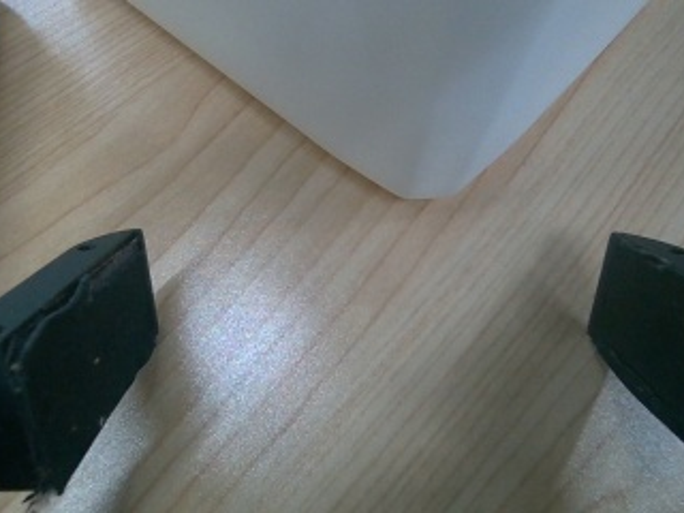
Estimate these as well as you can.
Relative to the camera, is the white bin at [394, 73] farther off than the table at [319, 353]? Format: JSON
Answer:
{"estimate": false}
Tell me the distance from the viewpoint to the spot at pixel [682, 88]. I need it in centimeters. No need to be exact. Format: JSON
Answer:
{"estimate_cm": 13}
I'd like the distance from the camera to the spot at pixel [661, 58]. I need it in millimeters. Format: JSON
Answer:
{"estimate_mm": 133}
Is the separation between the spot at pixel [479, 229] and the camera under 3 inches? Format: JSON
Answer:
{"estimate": false}
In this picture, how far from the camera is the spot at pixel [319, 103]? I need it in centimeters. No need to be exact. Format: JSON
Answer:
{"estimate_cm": 10}
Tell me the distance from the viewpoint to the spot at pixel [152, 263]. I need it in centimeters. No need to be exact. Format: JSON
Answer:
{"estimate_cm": 11}
